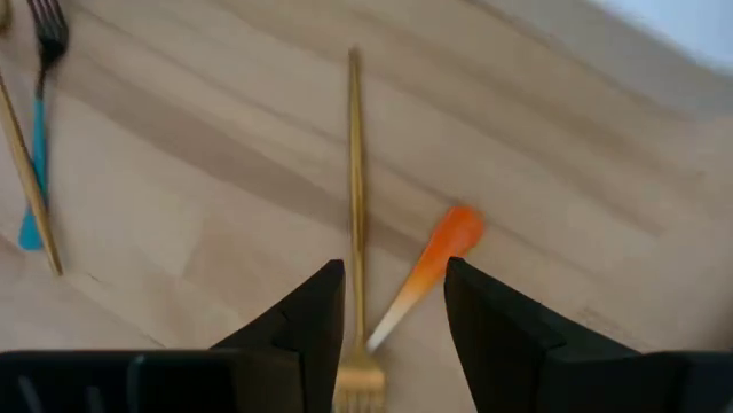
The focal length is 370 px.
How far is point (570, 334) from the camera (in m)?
0.064
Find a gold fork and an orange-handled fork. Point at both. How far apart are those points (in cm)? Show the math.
Gold fork: pixel (356, 218), depth ≈ 19.9 cm
Orange-handled fork: pixel (426, 270), depth ≈ 19.6 cm
Gap across the image ≈ 4.6 cm
Depth gap = 19.9 - 19.6 = 0.3 cm
Distance = sqrt(gap across the image^2 + depth gap^2) = sqrt(4.6^2 + 0.3^2) = 4.6 cm
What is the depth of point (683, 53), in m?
0.159
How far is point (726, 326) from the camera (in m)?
0.172
